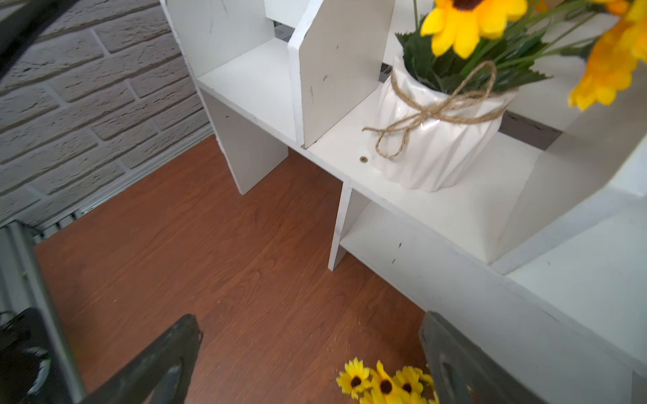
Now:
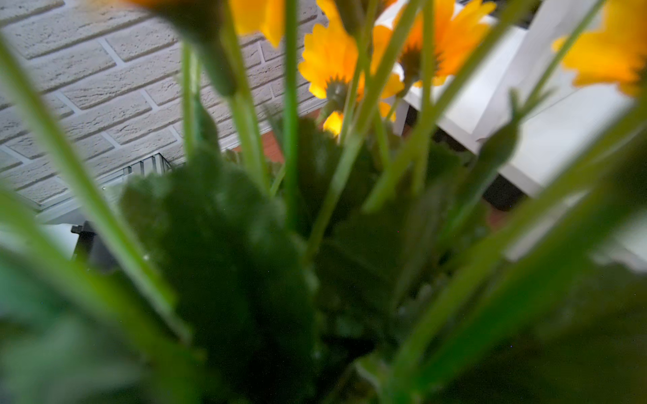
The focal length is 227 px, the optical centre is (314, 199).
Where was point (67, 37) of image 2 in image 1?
out of view
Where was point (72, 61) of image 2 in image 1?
out of view
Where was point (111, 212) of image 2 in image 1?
moved
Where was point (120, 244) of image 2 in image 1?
out of view
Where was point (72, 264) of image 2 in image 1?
out of view
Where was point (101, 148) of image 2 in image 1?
out of view
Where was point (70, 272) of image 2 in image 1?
out of view
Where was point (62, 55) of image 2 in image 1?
out of view
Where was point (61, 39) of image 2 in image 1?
out of view
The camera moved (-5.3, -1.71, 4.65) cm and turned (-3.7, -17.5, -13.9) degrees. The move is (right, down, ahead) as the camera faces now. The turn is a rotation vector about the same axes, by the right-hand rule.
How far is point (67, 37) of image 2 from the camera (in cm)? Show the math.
Match in image 1: out of view, so can't triangulate
Depth: about 37.3 cm
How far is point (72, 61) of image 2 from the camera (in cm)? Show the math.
Match in image 1: out of view, so can't triangulate
Depth: about 39.4 cm
